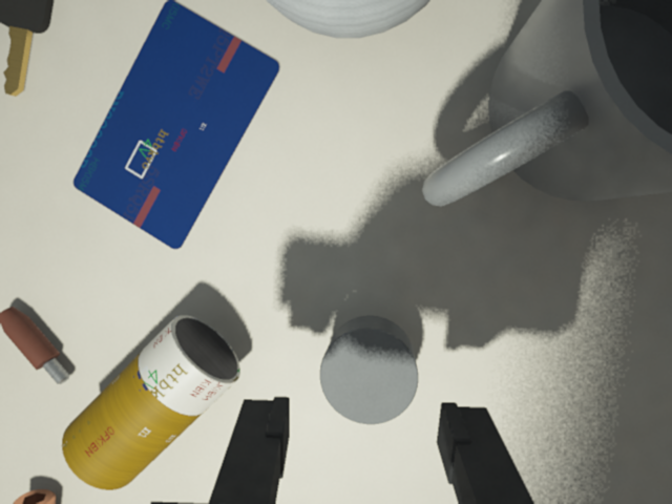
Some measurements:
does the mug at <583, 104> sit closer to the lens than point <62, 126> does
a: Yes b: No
a
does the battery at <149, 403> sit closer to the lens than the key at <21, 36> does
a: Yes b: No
a
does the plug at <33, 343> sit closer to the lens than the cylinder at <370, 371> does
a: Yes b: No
b
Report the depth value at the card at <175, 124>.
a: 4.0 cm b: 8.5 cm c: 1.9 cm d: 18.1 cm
d
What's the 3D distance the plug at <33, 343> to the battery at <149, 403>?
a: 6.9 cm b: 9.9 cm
a
